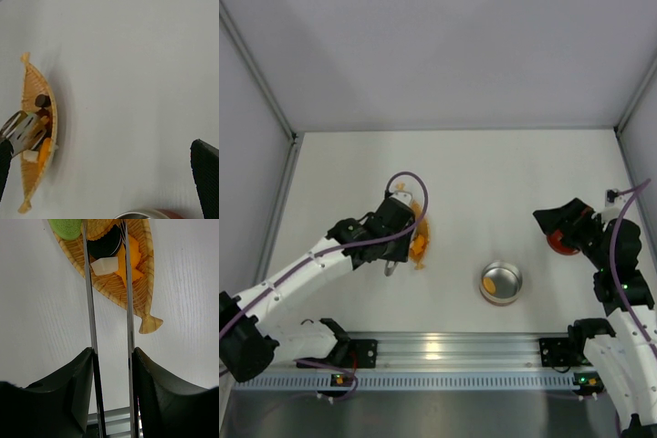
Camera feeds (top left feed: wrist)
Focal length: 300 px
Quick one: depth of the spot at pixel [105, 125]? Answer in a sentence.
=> The camera is 17.6 inches from the spot at pixel [105, 125].
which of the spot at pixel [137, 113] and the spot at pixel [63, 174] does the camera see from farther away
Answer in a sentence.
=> The spot at pixel [63, 174] is deeper.
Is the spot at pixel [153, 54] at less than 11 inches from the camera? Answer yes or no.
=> No.
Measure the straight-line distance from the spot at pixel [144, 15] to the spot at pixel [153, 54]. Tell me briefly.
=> About 2.9 inches, straight-line.
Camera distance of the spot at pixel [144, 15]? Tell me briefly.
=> Maybe 17.4 inches.
